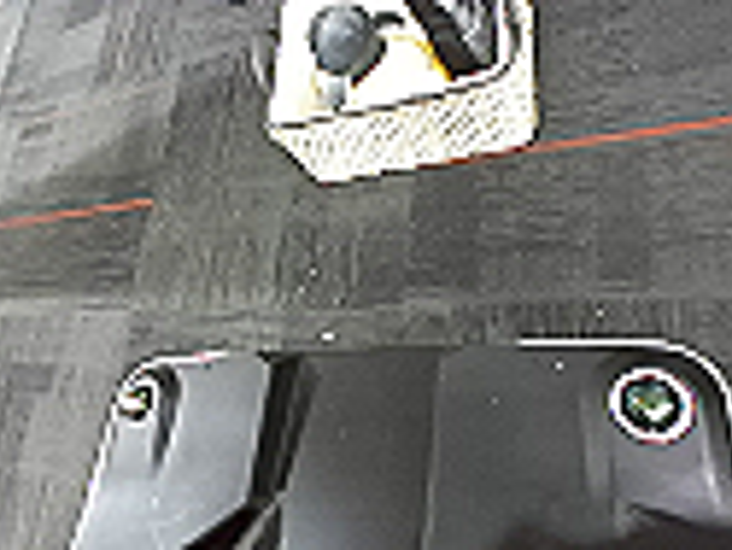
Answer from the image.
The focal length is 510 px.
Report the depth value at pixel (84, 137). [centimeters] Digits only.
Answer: 134.5
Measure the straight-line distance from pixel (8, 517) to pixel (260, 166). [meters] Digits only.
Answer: 0.892
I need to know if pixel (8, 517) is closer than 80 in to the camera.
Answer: yes
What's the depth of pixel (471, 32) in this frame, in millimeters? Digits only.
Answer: 720
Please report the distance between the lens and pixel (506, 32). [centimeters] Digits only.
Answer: 67.7
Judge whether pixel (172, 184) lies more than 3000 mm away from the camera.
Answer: no
